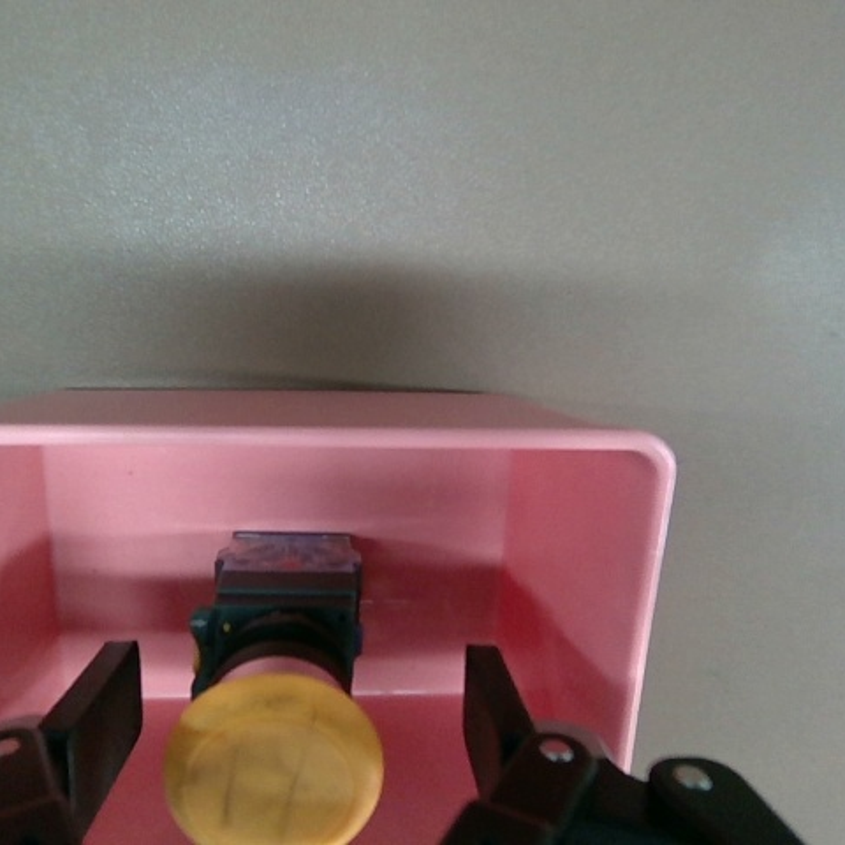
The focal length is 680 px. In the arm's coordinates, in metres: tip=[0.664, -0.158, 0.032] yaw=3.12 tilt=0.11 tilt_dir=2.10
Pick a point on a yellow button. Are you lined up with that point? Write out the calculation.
Yellow button: at (275, 766)
Spot straight below the gripper: (308, 673)
Error right in the image ≈ -0.005 m
Error up in the image ≈ 0.012 m (as if seen from straight overhead; perspective puts the point's pixel below the landing spot)
Image right, in the arm's axes = (cos(yaw), sin(yaw)) = (cos(3.12), sin(3.12)) = (-1.000, 0.022)
Image up, in the arm's axes = (-sin(yaw), cos(yaw)) = (-0.022, -1.000)
Move = error right × image right + error up × image up = -0.005 × (-1.000, 0.022) + 0.012 × (-0.022, -1.000) = (0.005, -0.012) m
Target = tip + move = (0.664, -0.158) + (0.005, -0.012) = (0.669, -0.170) m
Distance to move = √(0.005² + (-0.012)²) = 0.013 m
Lined up (within 0.02 m)? 0.013 < 0.02, so yes
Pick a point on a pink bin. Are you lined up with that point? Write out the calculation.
Pink bin: at (243, 432)
Spot straight below the gripper: (308, 673)
Error right in the image ≈ -0.008 m
Error up in the image ≈ 0.068 m
Image right, in the arm's axes = (cos(yaw), sin(yaw)) = (cos(3.12), sin(3.12)) = (-1.000, 0.022)
Image up, in the arm's axes = (-sin(yaw), cos(yaw)) = (-0.022, -1.000)
Move = error right × image right + error up × image up = -0.008 × (-1.000, 0.022) + 0.068 × (-0.022, -1.000) = (0.007, -0.068) m
Target = tip + move = (0.664, -0.158) + (0.007, -0.068) = (0.671, -0.226) m
Distance to move = √(0.007² + (-0.068)²) = 0.068 m
Lined up (within 0.02 m)? 0.068 ≥ 0.02, so no
